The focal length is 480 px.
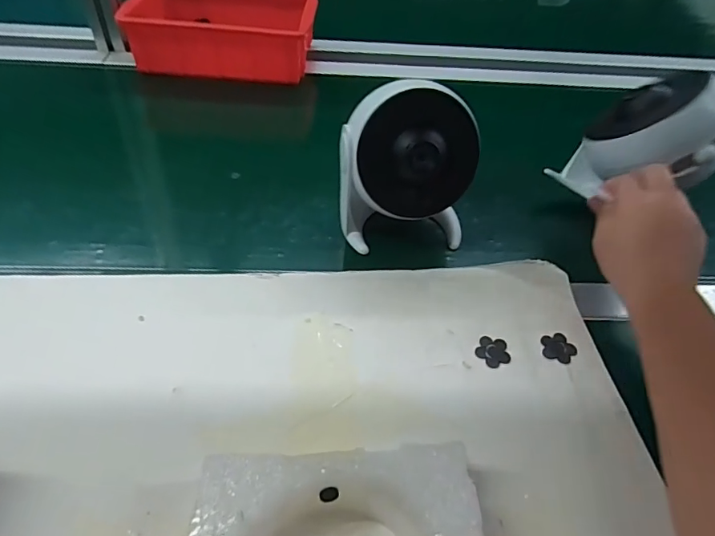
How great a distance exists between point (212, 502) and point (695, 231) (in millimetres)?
371

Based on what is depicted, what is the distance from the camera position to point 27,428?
0.306 metres

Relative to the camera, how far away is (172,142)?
2.534 ft

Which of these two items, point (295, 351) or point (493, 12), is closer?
point (295, 351)

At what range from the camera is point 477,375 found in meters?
0.356

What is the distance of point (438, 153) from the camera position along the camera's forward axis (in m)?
0.399

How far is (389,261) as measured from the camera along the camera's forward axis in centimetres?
44.0

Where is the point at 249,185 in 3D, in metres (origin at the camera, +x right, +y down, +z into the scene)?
(-0.180, -0.137, 0.807)

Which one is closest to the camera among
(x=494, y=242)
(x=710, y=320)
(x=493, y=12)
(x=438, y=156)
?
(x=710, y=320)

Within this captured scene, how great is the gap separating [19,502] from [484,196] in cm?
46.5

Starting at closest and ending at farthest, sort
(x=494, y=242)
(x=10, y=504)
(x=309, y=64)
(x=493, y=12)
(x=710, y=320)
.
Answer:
(x=10, y=504)
(x=710, y=320)
(x=494, y=242)
(x=309, y=64)
(x=493, y=12)

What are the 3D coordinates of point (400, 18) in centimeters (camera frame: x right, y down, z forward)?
(10.3, -59.7, 115.9)

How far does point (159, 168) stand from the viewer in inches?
31.03

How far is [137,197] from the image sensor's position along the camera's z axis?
0.803m

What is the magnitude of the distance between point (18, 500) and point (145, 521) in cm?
7.7

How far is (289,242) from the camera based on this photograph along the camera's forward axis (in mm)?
451

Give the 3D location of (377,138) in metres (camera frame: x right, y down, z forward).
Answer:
(0.016, -0.105, 0.395)

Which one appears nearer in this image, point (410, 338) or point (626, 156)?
point (410, 338)

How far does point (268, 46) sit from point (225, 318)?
413 millimetres

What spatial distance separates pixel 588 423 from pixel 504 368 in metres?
0.066

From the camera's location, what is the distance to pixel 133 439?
30.6 centimetres

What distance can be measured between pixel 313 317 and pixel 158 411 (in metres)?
0.128

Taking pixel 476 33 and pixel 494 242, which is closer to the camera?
pixel 494 242
